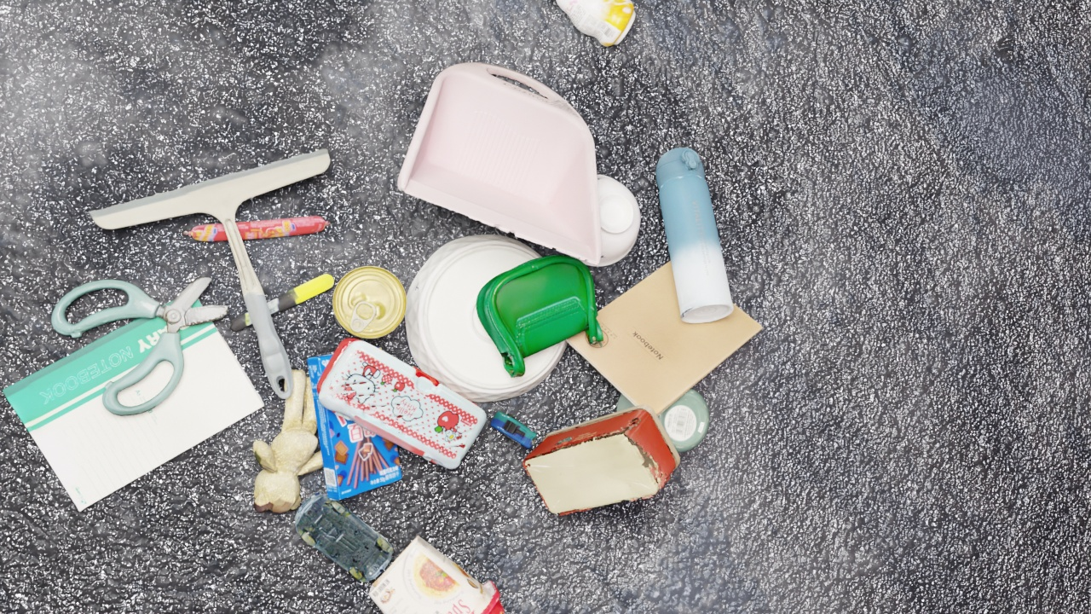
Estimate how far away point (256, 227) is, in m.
0.863
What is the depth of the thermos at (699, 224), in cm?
97.0
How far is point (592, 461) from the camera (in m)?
0.855
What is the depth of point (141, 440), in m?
0.829
